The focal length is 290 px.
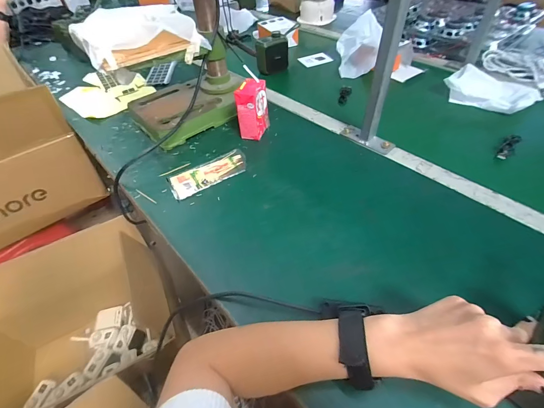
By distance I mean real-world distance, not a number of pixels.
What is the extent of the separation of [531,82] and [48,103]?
1.200 meters

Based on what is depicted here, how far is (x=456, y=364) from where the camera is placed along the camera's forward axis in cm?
23.7

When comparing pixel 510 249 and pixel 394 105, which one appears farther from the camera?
pixel 394 105

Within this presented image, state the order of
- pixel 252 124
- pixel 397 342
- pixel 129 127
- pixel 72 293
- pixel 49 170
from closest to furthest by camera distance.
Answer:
pixel 397 342 → pixel 252 124 → pixel 129 127 → pixel 49 170 → pixel 72 293

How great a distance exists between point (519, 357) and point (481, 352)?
0.076 ft

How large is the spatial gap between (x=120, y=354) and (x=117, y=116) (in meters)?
0.780

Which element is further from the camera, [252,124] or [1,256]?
[1,256]

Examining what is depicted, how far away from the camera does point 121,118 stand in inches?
27.82

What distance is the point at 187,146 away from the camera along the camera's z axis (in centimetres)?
60.6

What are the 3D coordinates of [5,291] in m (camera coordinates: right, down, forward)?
(-0.859, 0.277, 0.971)

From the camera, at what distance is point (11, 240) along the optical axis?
2.990 ft

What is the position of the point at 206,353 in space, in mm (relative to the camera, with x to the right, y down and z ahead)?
(-66, 150, 304)

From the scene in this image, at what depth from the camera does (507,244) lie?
1.345 feet

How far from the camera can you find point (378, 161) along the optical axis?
53.2cm

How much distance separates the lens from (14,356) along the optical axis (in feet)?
3.335

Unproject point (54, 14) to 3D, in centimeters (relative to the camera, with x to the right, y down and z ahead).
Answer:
(-98.1, -85.9, 127.2)

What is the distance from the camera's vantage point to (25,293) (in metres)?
1.019

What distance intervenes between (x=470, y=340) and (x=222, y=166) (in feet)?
1.446

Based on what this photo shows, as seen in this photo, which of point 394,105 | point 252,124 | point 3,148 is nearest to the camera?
point 252,124

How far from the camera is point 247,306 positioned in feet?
1.220

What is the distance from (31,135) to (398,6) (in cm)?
93.3

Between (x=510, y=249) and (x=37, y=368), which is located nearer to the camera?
(x=510, y=249)

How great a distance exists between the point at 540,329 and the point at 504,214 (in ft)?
0.779
